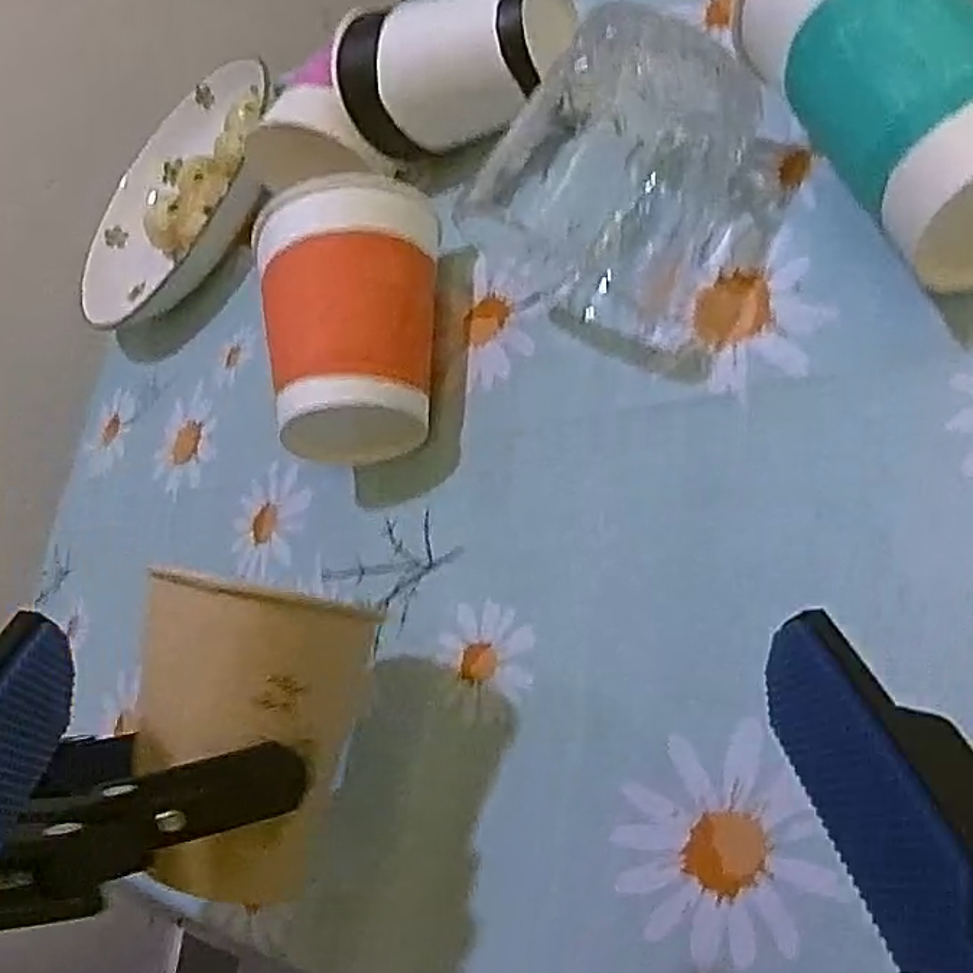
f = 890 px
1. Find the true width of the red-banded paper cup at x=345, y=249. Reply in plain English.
Maybe 0.064 meters.
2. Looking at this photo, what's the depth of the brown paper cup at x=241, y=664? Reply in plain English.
About 0.212 meters.
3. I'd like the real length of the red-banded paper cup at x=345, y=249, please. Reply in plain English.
Roughly 0.109 meters at its longest.
